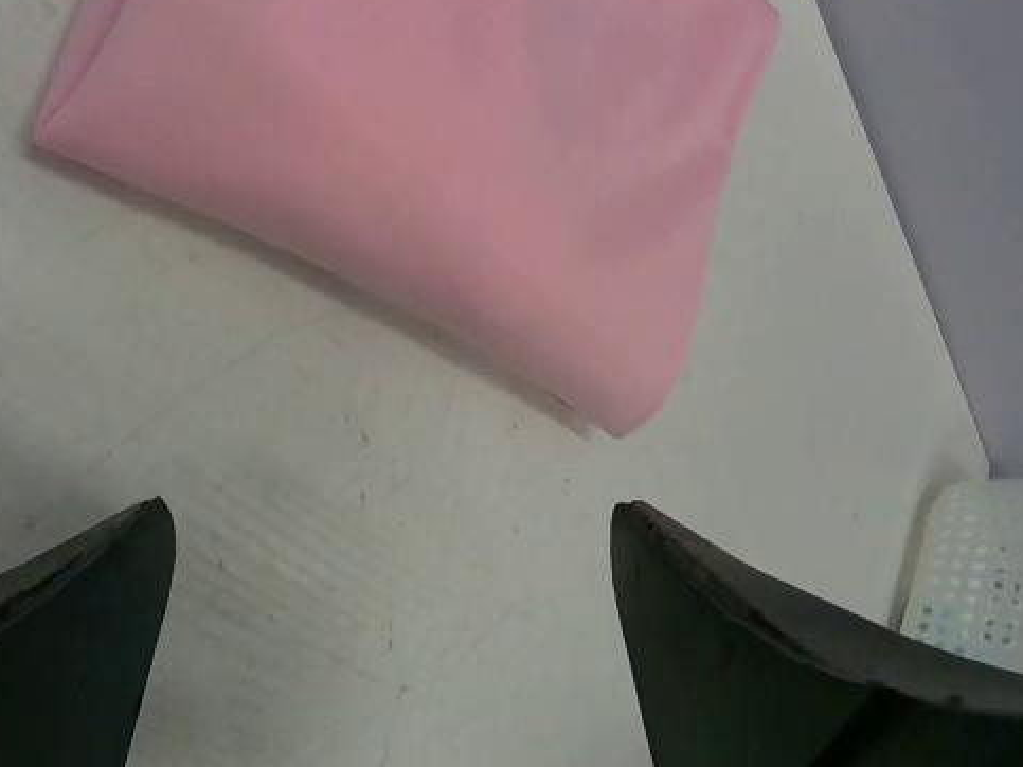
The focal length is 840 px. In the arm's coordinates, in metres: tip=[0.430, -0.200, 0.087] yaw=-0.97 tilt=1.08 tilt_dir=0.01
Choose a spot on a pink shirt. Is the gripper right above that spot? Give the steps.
Pink shirt: pixel (469, 179)
Spot straight below the gripper: (191, 477)
Error right in the image: about 0.055 m
Error up in the image: about 0.073 m
Image right, in the arm's axes = (cos(yaw), sin(yaw)) = (cos(-0.97), sin(-0.97)) = (0.565, -0.825)
Image up, in the arm's axes = (-sin(yaw), cos(yaw)) = (0.825, 0.565)
Move = error right * image right + error up * image up = 0.055 * (0.565, -0.825) + 0.073 * (0.825, 0.565) = (0.091, -0.004) m
Goal = tip + move = (0.430, -0.200) + (0.091, -0.004) = (0.521, -0.204) m
Distance to move = sqrt(0.091^2 + (-0.004)^2) = 0.091 m
Lined up (within 0.02 m)? 0.091 >= 0.02, so no
